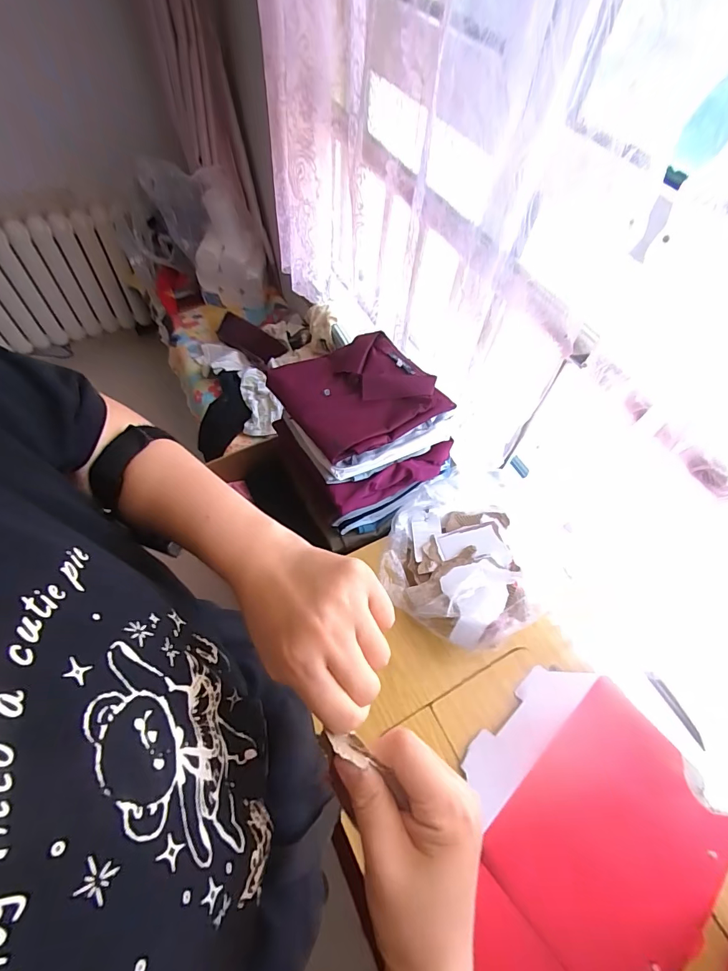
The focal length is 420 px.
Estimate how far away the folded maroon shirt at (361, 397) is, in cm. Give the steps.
Edges: (301, 427), (436, 377)
Actual size ≈ 24.9 cm
Size in the image = √((436 - 301)² + (427 - 377)²) = 144 px
Distance from the camera = focal length · actual size / size in the image = 420 · 24.9 / 144 = 72.6 cm
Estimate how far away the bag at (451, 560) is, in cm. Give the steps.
Edges: (460, 472), (460, 647)
Actual size ≈ 26.5 cm
Size in the image = 647 - 472 = 175 px
Distance from the camera = focal length · actual size / size in the image = 420 · 26.5 / 175 = 63.6 cm
